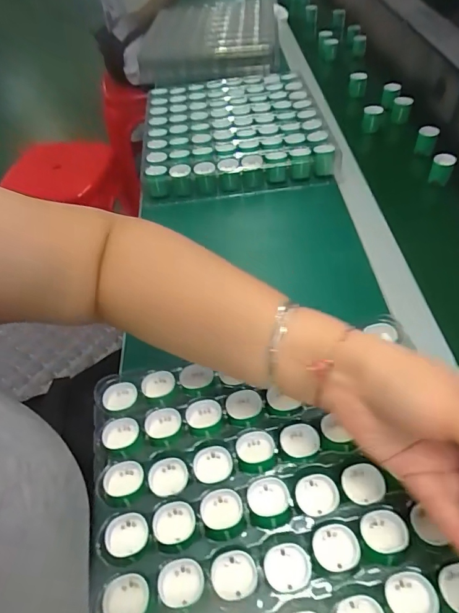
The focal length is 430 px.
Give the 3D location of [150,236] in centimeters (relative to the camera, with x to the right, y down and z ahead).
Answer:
(-6.2, -5.5, 34.0)

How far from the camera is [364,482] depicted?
13.10 inches

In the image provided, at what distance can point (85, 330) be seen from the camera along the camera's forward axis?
0.94 meters

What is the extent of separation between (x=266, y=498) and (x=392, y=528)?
0.09 meters

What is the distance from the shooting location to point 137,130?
5.763 ft

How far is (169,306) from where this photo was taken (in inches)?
12.85

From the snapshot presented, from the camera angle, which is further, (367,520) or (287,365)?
(367,520)

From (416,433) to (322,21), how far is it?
1.21 meters

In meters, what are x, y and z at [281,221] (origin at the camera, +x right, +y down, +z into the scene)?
(0.072, -0.118, 0.600)

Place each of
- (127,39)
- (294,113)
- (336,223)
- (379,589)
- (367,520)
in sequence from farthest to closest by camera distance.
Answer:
(127,39) > (294,113) > (336,223) > (367,520) > (379,589)

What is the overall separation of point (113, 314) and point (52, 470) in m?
0.13

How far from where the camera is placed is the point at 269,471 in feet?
1.10

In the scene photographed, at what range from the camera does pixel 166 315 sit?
329 mm

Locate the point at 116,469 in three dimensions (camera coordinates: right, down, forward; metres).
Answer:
(-0.092, 0.132, 0.350)

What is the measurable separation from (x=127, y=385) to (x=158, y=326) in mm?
97

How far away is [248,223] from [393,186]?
276 millimetres

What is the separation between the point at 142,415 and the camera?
14.85 inches

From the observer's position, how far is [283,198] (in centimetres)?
61.4

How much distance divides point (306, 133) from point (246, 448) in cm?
49.4

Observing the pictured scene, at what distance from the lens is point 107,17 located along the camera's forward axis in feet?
4.51

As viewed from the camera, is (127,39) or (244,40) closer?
(244,40)

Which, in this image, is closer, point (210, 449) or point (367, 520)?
point (367, 520)

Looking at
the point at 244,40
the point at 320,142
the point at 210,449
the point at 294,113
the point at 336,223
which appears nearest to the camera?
the point at 210,449
